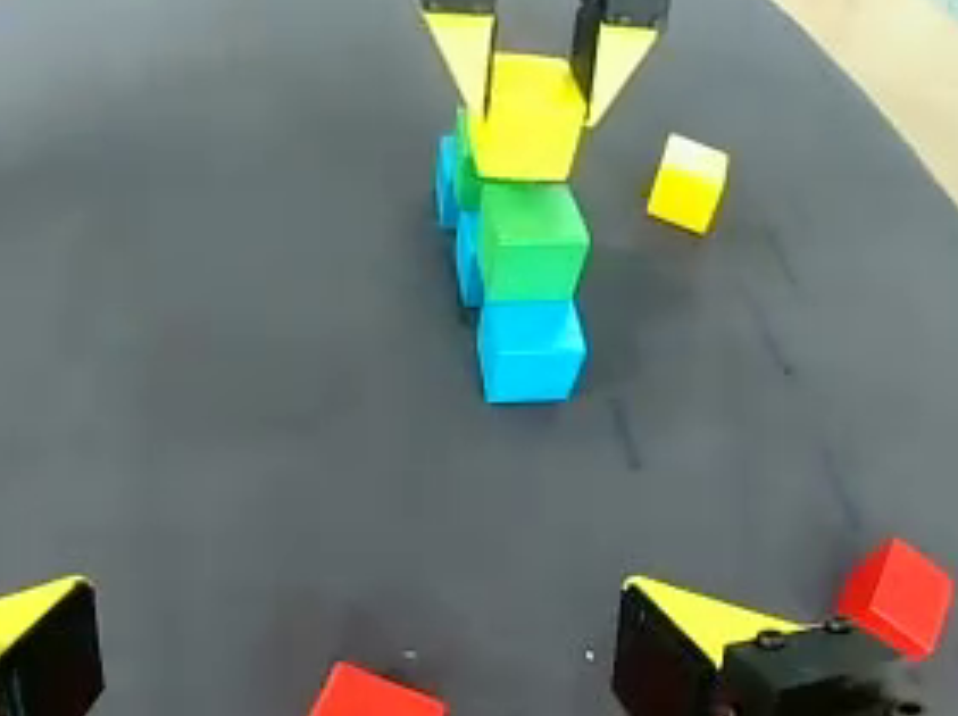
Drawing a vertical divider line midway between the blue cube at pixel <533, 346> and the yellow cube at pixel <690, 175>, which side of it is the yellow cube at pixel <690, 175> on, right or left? Right.
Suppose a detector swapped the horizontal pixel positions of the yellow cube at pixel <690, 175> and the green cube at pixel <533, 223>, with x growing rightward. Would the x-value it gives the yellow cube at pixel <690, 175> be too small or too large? Too small.
